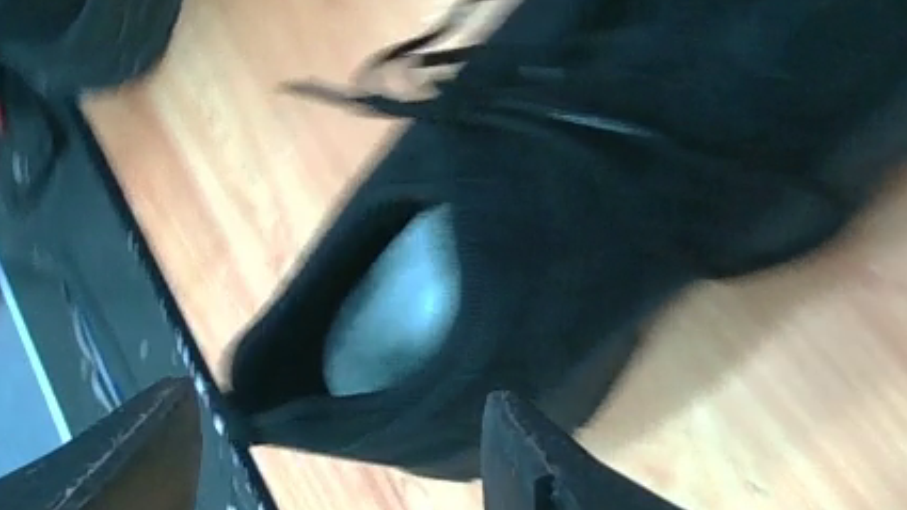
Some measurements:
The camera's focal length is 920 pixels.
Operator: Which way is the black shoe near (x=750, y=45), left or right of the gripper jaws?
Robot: Right
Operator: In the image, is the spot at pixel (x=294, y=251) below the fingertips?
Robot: No
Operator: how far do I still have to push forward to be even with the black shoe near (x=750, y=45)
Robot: 10 cm
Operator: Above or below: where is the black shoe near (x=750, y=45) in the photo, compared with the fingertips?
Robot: Above
